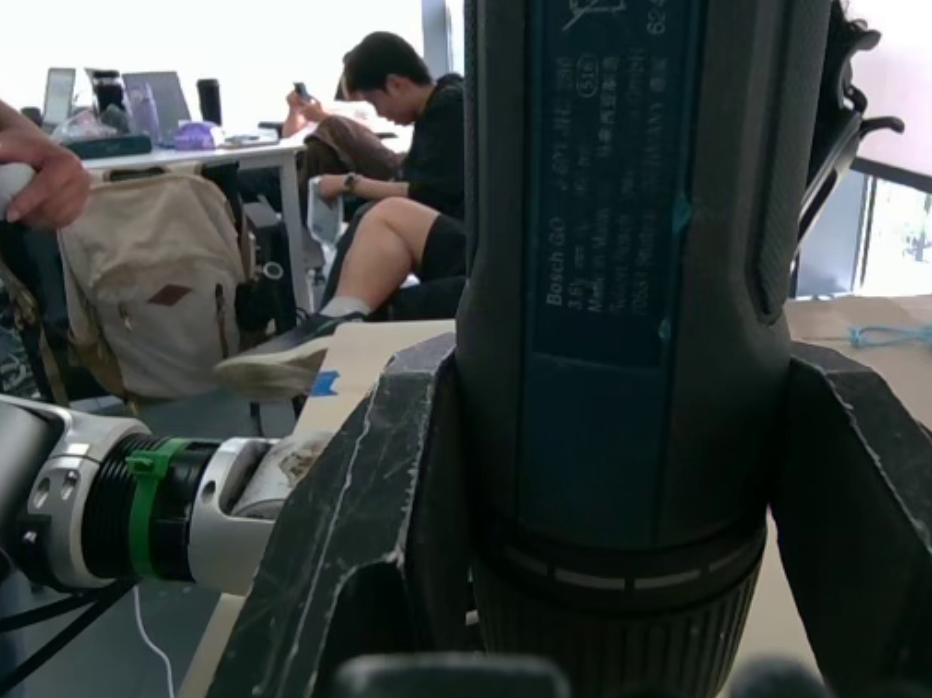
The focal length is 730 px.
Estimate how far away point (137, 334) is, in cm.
120.8
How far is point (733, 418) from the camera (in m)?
0.074
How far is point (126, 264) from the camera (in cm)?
115.2
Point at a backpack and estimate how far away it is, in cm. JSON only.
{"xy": [153, 258], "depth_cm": 117.2}
